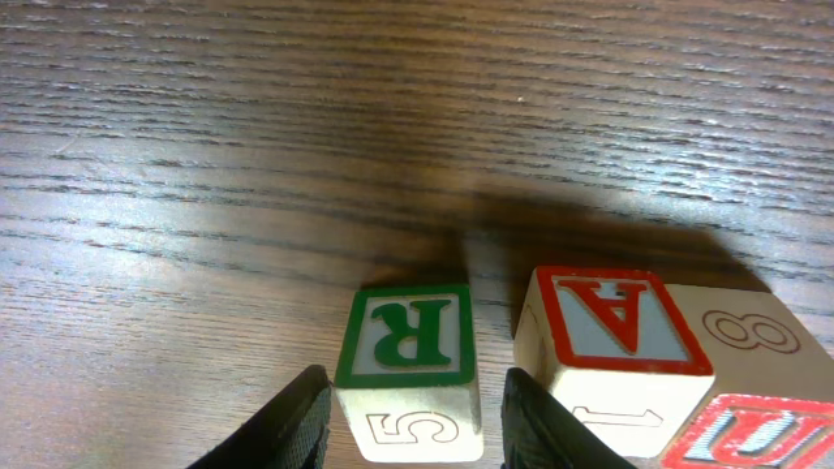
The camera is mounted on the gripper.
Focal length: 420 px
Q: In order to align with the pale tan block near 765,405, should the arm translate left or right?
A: Right.
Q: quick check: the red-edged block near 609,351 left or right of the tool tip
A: Right.
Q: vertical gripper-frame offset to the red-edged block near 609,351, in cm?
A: Up: 1.8 cm.
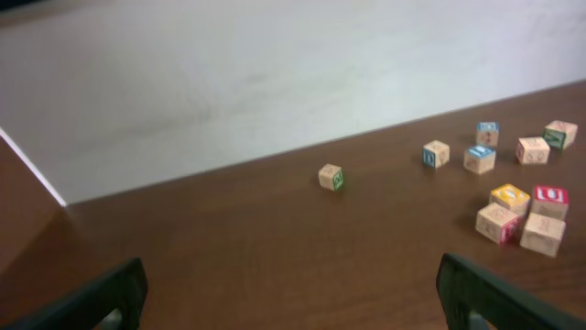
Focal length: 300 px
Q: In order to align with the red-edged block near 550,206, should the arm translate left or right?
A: Right.
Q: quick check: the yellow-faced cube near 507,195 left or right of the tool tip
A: Right.
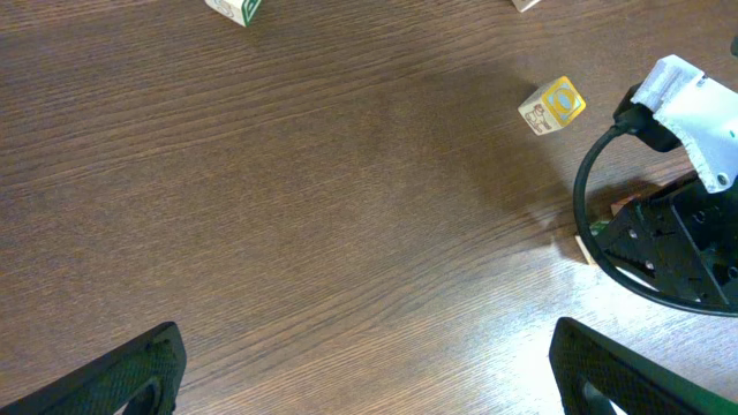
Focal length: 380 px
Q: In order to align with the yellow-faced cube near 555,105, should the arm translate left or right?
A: Right.
